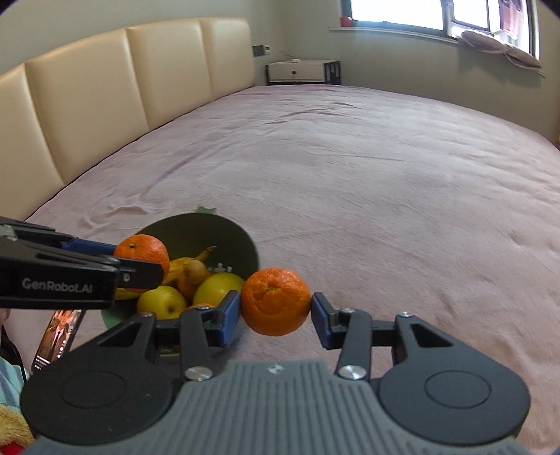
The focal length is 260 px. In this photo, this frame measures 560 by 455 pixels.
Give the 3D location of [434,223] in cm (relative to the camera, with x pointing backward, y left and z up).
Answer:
(-38.4, -26.6, 2.1)

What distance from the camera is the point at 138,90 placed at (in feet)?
2.913

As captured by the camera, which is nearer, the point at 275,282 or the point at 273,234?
the point at 275,282

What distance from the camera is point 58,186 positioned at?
71.1 centimetres

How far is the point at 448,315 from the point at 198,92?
142.0 centimetres

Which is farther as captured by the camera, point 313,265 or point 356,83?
point 356,83

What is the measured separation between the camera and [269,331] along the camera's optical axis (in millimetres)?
135

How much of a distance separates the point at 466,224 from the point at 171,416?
487 mm

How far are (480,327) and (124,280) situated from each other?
0.360m

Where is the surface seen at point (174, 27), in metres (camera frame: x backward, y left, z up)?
(-0.885, 0.491, 0.999)

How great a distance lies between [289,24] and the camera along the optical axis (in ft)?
5.775

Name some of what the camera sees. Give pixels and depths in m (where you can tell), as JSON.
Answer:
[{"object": "lit screen", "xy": [57, 336]}, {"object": "padded cream leather headboard", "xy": [105, 86], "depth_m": 0.741}]

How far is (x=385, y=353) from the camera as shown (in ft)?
0.751

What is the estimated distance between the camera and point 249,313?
135 mm

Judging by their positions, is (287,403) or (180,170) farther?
(180,170)

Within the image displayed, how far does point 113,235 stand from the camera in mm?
457

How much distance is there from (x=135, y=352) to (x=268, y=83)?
2.187m

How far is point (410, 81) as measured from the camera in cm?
164.0
